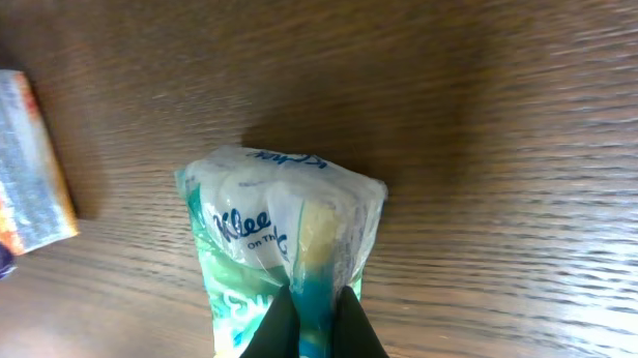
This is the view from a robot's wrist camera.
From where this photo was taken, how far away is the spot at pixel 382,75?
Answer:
~8.2 cm
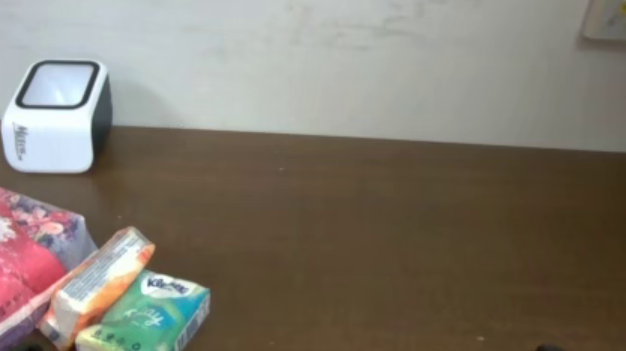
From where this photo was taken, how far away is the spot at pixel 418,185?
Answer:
~53.3 cm
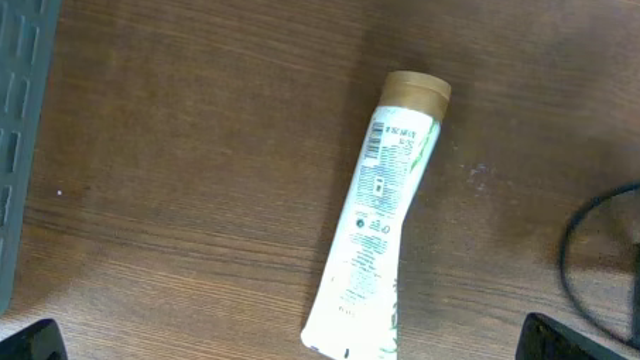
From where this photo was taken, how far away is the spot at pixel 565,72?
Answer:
~37.3 cm
